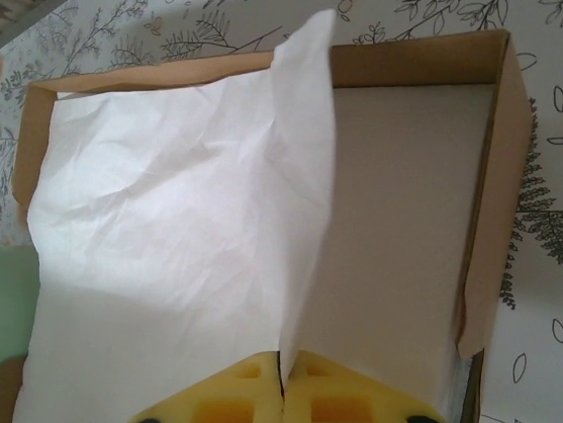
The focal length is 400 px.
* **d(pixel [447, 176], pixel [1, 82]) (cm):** 42.4
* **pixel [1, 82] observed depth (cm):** 37.1
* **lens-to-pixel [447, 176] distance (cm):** 10.3
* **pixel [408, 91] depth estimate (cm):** 11.1
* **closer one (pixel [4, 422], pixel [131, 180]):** pixel [131, 180]
